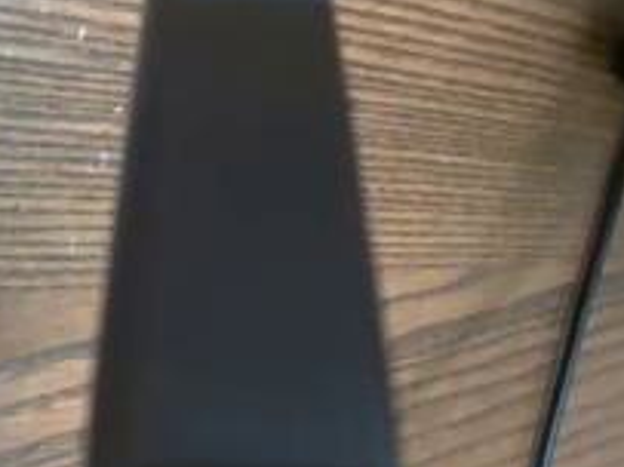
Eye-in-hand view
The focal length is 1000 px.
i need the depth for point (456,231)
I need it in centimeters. Depth: 28.7cm.
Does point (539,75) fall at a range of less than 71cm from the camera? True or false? True.
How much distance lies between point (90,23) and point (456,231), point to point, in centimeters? Somewhere around 13.0cm.
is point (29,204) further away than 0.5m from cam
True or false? False.
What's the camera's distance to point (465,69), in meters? Approximately 0.272m.
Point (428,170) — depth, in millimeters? The camera is 273mm from point (428,170).
